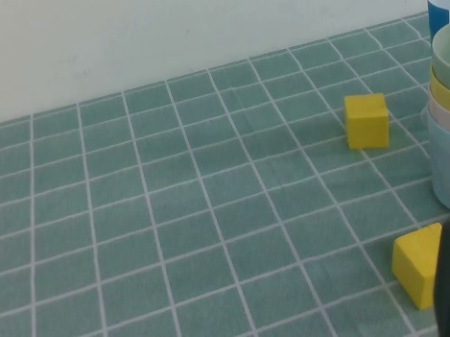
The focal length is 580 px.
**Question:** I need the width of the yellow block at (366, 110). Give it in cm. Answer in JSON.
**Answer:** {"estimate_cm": 3.6}

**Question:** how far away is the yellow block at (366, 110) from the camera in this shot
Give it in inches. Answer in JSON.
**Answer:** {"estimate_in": 20.6}

